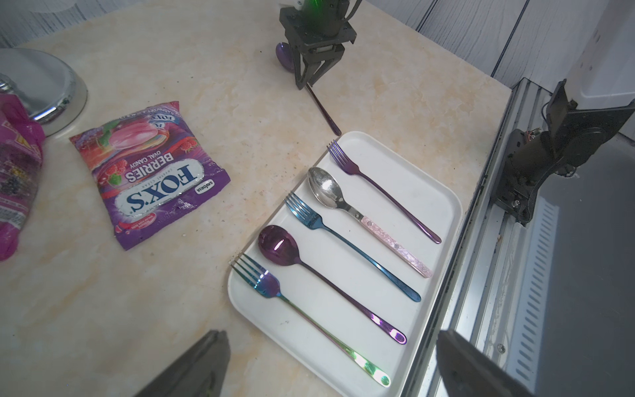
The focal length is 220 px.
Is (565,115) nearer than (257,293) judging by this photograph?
No

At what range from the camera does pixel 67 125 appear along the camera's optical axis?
284 millimetres

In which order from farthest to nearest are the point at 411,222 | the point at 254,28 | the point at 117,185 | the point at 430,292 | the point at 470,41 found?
the point at 470,41
the point at 254,28
the point at 411,222
the point at 430,292
the point at 117,185

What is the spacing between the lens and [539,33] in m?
0.535

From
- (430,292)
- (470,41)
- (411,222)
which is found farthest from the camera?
(470,41)

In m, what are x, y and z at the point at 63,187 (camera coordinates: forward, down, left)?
(0.254, -0.019, 0.297)

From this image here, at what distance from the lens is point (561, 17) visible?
51.2cm

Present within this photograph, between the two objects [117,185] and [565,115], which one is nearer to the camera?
[117,185]

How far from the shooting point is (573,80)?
0.283m

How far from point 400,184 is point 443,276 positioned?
0.137 meters

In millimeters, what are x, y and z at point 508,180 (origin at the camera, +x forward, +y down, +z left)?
(376, -40, -316)

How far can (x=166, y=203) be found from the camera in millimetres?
249

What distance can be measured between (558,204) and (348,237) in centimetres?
40.0

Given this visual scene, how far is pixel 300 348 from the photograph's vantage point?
9.17 inches

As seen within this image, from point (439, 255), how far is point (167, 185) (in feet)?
1.164

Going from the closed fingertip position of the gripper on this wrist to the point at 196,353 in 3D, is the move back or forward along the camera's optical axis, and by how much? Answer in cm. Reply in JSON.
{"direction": "back", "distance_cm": 1.9}

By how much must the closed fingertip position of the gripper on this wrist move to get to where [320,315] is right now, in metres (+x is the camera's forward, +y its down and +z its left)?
(0.154, 0.065, 0.002)

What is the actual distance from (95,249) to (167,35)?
1.160 feet

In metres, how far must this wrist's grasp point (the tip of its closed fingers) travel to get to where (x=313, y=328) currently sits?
0.166

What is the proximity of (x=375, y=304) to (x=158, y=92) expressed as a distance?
415 mm

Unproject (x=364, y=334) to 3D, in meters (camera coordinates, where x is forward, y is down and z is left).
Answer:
(0.250, 0.136, -0.047)

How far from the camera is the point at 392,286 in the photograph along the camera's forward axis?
280 mm

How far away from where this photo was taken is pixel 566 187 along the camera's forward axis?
417mm

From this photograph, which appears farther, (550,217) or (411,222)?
(550,217)

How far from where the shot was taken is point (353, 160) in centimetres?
34.9

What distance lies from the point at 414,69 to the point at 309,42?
29.3cm

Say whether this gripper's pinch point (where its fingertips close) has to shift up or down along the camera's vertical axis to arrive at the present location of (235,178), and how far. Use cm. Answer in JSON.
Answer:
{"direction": "up", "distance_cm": 8.4}
